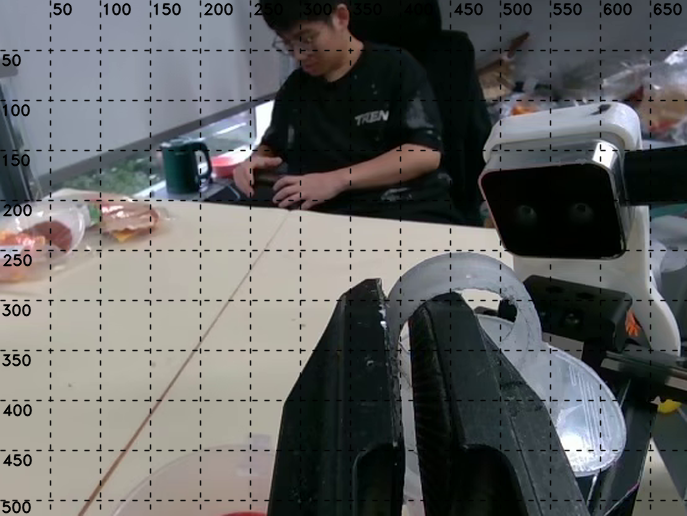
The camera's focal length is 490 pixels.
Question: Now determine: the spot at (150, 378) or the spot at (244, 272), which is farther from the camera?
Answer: spot at (244, 272)

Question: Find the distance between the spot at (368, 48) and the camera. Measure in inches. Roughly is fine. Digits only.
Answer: 43

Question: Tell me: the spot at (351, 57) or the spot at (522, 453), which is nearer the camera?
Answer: spot at (522, 453)

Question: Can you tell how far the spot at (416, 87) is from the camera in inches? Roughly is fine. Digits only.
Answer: 42

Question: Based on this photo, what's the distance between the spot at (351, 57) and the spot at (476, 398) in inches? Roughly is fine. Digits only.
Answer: 43

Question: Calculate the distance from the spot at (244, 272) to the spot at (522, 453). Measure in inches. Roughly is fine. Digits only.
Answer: 21

